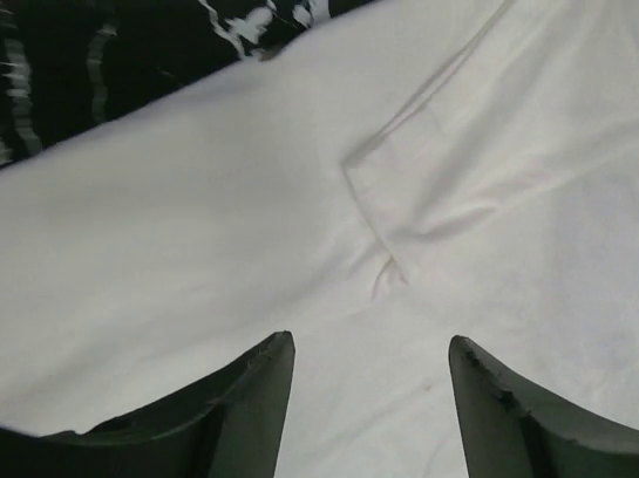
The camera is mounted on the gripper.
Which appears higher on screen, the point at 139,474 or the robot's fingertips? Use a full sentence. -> The robot's fingertips are higher in the picture.
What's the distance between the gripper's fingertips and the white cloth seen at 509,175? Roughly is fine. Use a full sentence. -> Distance from the claw tips to the white cloth seen at 509,175 is estimated at 15 cm.
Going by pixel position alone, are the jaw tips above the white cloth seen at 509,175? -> No.
